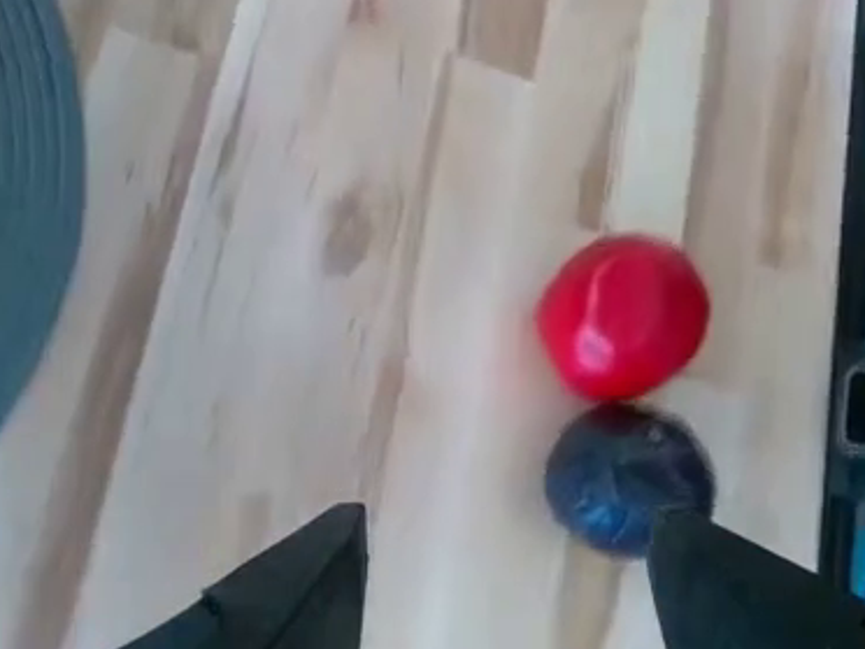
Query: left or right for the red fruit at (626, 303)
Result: That's right.
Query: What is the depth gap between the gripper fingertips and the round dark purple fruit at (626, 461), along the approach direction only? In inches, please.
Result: Roughly 6.3 inches ahead of the tips.
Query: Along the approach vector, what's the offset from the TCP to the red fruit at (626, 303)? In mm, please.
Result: Roughly 184 millimeters ahead of the tips.
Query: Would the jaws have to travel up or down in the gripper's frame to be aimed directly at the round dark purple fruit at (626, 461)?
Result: Shift down.
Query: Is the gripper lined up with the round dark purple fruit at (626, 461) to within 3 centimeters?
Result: Nope.
